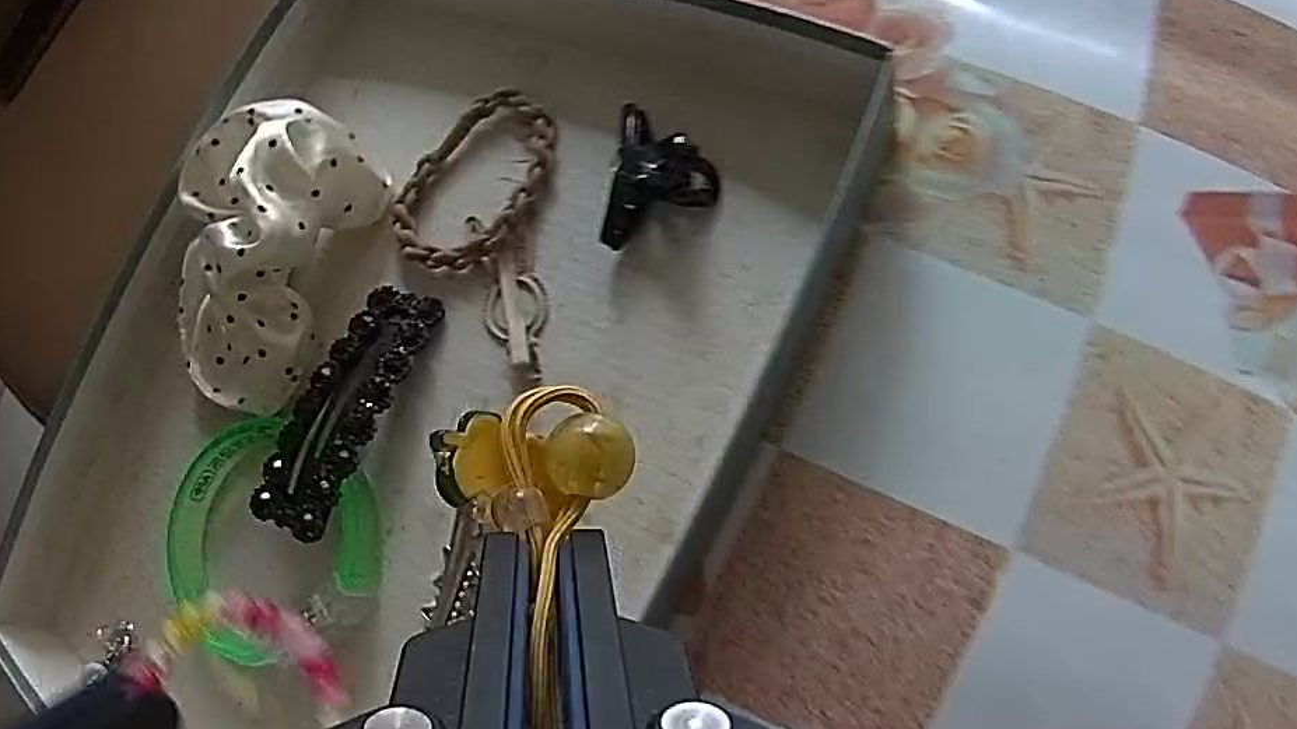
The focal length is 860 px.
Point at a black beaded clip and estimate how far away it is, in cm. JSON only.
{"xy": [328, 434], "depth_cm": 23.9}
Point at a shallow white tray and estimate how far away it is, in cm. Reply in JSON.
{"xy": [684, 332], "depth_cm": 23.0}
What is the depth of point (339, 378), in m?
0.250
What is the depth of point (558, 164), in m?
0.257
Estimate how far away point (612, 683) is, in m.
0.080
